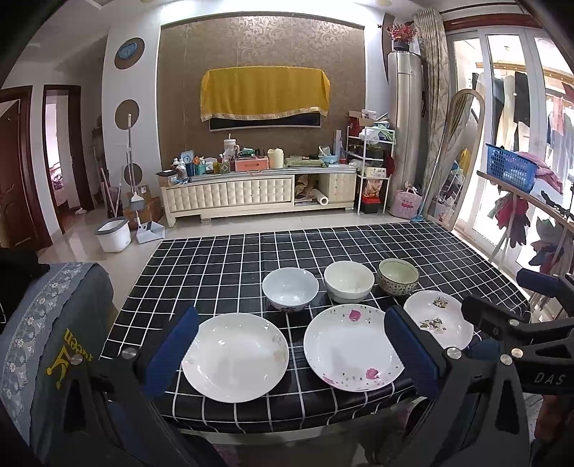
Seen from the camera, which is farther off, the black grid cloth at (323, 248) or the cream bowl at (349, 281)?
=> Probably the black grid cloth.
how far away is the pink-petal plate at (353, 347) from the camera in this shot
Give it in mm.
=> The pink-petal plate at (353, 347) sits about 332 mm away.
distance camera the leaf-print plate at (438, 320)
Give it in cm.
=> Close to 35.9 cm.
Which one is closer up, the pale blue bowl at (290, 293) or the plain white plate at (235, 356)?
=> The plain white plate is closer.
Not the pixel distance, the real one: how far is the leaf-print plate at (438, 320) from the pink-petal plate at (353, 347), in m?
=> Just about 0.203 m.
